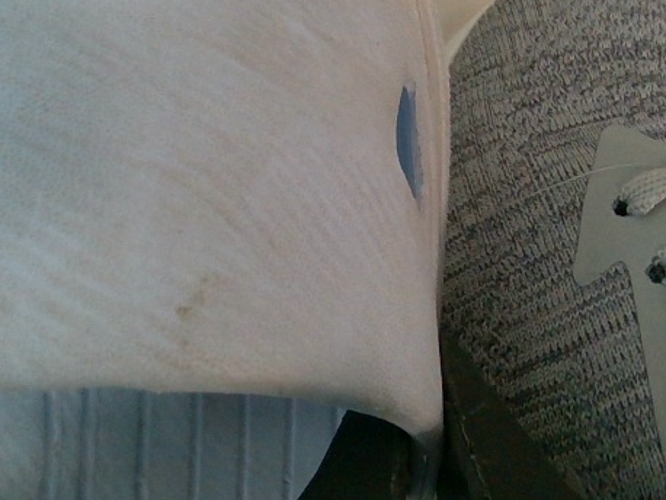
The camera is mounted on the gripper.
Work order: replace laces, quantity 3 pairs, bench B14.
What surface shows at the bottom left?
A ribbed, pale bluish surface
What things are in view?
A pale, stained piece of material with a slit, a grey knit item with white laces, a ribbed bluish surface and some dark shapes.
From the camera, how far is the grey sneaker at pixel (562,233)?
Approx. 10.6 centimeters.
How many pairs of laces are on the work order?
The work order lists 3 pairs of laces.
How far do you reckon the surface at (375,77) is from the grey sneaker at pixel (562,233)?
Approx. 5.2 centimeters.
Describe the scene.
A pale, smooth material with brownish marks and a narrow slit fills much of the close-up view. To its right is a speckled grey knit item with a plain grey panel and white laces. A ribbed bluish surface and dark shapes show along the bottom.
